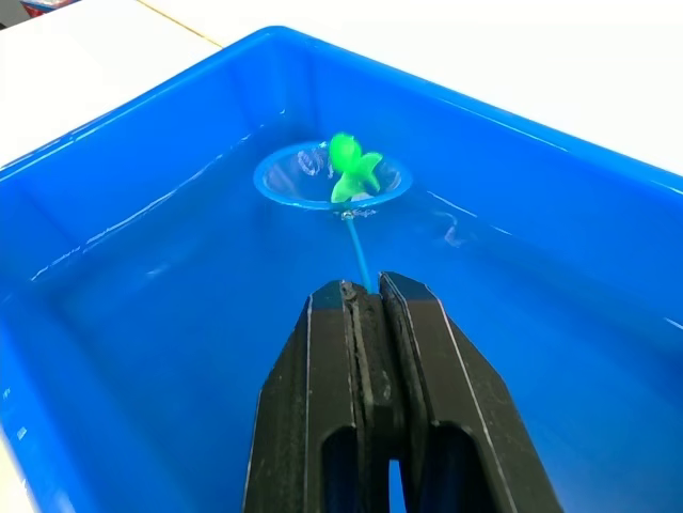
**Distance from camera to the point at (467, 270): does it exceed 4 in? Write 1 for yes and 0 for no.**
1

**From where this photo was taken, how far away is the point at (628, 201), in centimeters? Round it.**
~14 cm

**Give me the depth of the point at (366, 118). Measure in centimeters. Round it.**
~21 cm

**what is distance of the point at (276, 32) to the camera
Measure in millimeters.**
~221 mm

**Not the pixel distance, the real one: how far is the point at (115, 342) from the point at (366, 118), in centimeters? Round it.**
~16 cm

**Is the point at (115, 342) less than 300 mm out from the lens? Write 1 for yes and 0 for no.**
1

